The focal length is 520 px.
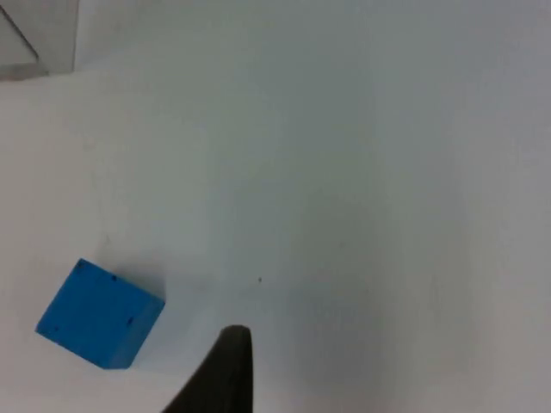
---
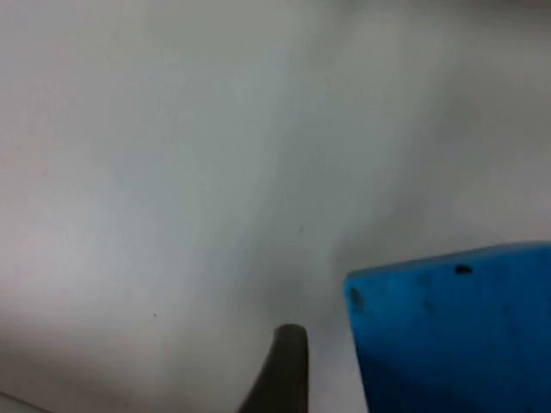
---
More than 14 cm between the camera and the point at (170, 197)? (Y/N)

Y

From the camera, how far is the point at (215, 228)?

That's 17.4 cm.

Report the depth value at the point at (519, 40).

It's about 16.0 cm away.

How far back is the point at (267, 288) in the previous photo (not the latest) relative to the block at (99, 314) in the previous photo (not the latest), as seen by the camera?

Roughly 5.1 cm farther from the camera.

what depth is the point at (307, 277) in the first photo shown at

36.3 cm.

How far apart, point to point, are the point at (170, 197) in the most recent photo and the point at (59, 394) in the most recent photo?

It comes to 7.6 cm.

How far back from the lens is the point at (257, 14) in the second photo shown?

That's 17.6 cm.

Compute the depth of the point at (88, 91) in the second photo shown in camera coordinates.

Approximately 18.4 cm.

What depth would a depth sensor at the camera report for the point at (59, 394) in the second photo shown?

About 17.9 cm from the camera.

